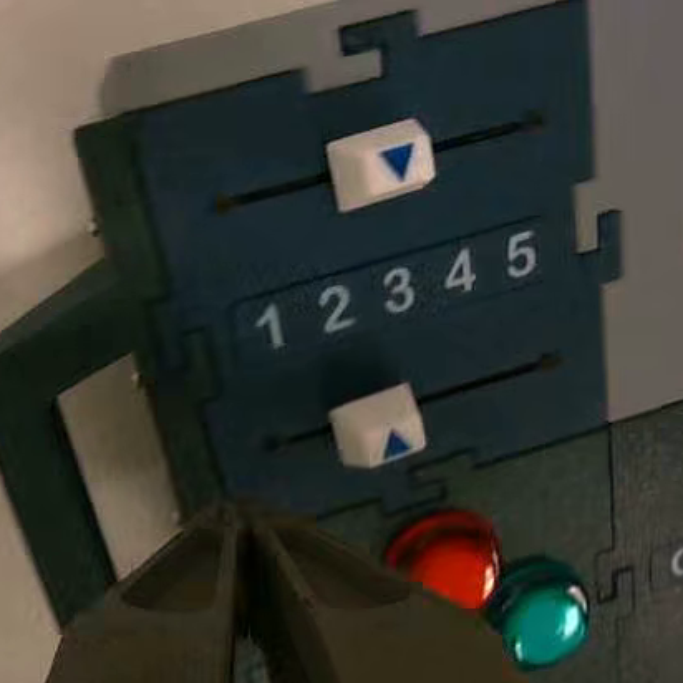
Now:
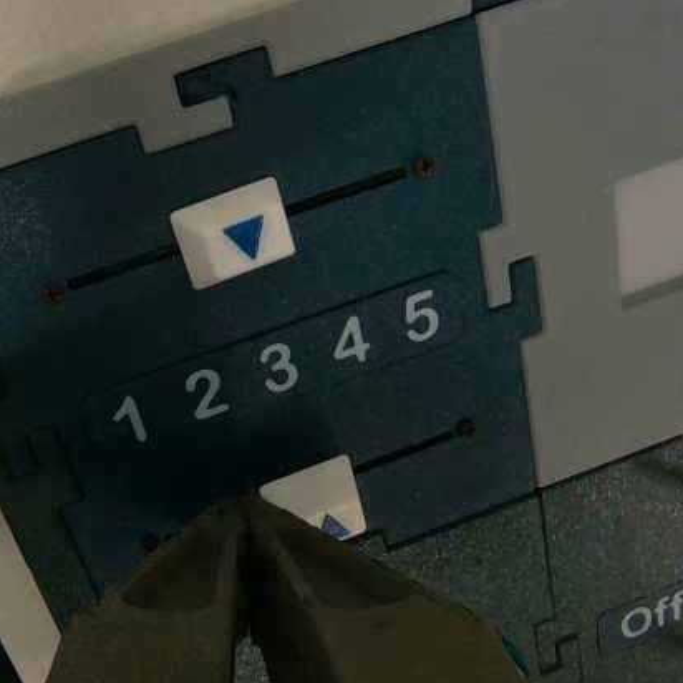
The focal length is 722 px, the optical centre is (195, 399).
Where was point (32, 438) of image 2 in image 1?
[186, 336]
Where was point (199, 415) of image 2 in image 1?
[328, 328]
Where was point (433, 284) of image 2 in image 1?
[534, 226]
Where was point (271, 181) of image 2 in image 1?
[413, 121]
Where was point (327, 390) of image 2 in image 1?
[436, 315]
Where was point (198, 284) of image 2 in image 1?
[344, 206]
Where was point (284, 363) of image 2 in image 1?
[403, 287]
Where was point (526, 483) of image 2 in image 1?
[597, 417]
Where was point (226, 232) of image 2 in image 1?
[382, 155]
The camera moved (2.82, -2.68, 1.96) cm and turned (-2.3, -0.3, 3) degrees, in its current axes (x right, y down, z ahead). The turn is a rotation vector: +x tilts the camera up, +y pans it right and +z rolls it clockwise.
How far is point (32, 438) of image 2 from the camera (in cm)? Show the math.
In image 1: (186, 336)
Lens distortion: small
Corrected for the turn = (186, 336) rotated by (2.3, 0.3, -3) degrees = (186, 307)
Shift in x = 186 - 32 = 154 px
Pixels from centre = 186 - 195 = -9 px
Depth = (focal length × move right - pixels from centre × move ahead) / shift = (722 × 2.82 - (-9) × 1.96) / 154 = (2036.04 - (-17.64)) / 154 = 2053.68 / 154 = 13.3 cm
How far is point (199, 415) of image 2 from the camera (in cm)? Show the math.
In image 1: (328, 328)
Lens distortion: small
Corrected for the turn = (328, 328) rotated by (2.3, 0.3, -3) degrees = (328, 292)
Shift in x = 328 - 199 = 129 px
Pixels from centre = 328 - 195 = 133 px
Depth = (focal length × move right - pixels from centre × move ahead) / shift = (722 × 2.82 - 133 × 1.96) / 129 = (2036.04 - 260.68) / 129 = 1775.36 / 129 = 13.8 cm
